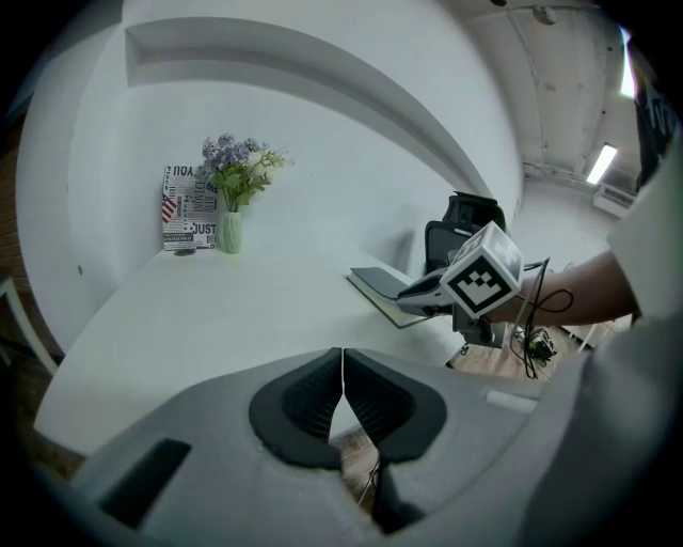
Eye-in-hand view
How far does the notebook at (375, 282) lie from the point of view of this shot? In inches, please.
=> 17.1 inches
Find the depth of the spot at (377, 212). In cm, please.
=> 77.0 centimeters
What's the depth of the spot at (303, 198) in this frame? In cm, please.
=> 57.4 centimeters
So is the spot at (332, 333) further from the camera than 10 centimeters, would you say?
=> yes
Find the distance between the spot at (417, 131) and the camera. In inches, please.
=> 26.7 inches
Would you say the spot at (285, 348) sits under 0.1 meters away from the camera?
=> no
